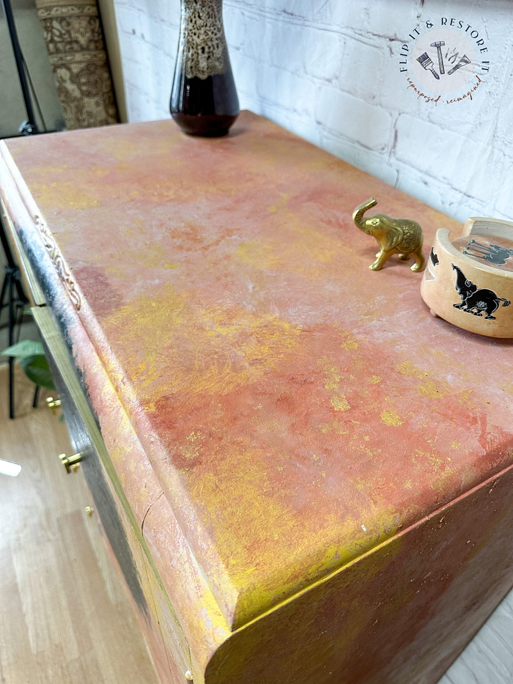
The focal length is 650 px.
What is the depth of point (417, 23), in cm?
73.4
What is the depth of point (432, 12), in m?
0.713
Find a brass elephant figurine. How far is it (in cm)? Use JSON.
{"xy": [391, 236], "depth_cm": 63.1}
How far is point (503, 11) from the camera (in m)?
0.649
